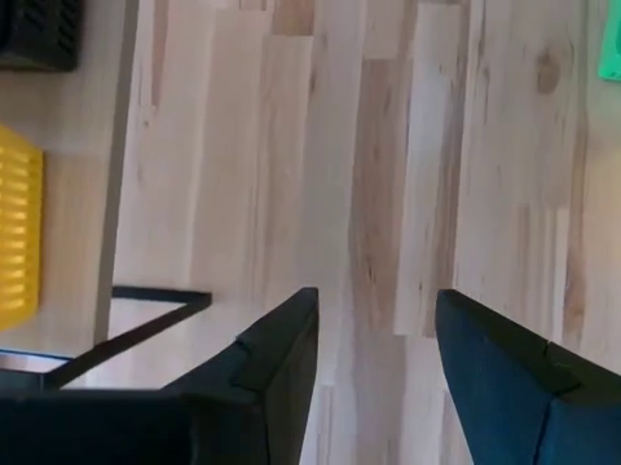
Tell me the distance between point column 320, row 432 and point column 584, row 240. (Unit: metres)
0.267 m.

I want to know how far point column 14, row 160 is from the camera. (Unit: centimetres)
21.3 cm.

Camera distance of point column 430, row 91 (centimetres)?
34.6 cm.

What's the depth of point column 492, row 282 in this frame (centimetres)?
32.9 cm.

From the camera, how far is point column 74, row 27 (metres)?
0.227 m.

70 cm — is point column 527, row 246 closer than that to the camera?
Yes.

